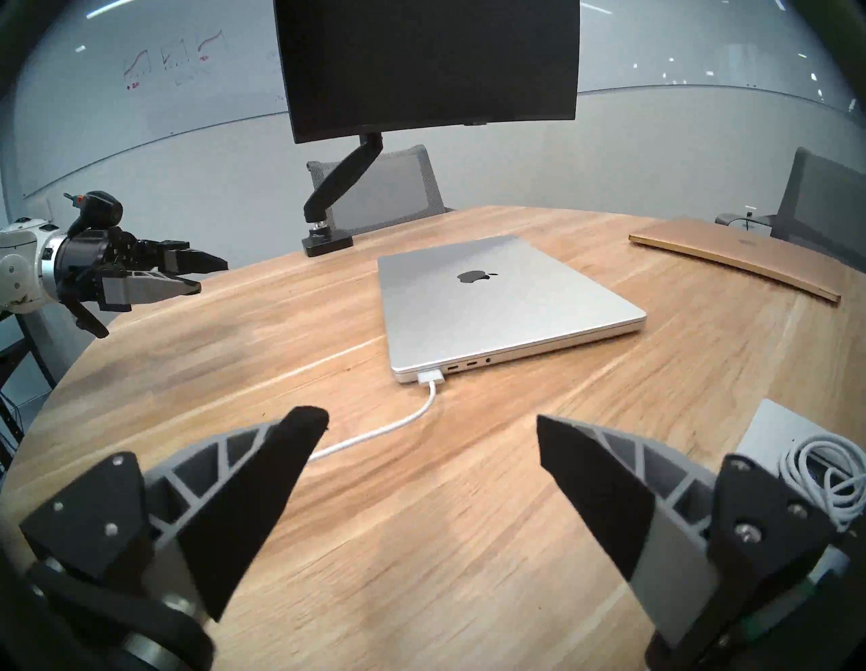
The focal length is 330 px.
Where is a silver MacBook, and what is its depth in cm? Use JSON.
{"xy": [476, 304], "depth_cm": 32.1}
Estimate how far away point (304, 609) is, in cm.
12.2
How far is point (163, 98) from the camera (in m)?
1.245
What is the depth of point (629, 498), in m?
0.065
